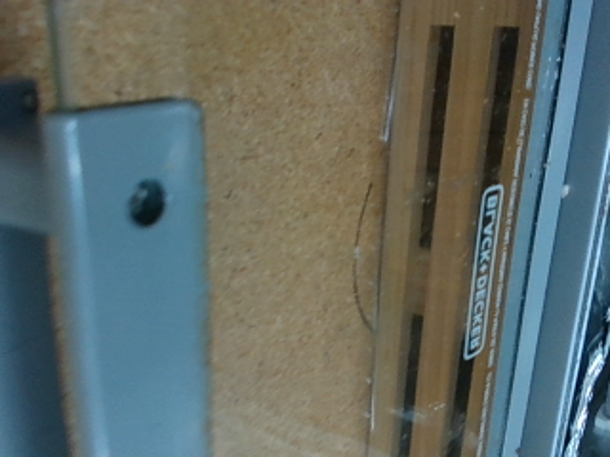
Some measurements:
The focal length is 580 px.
### Point column 216, row 336 and point column 84, row 263: which of them is farther from the lens?
point column 216, row 336

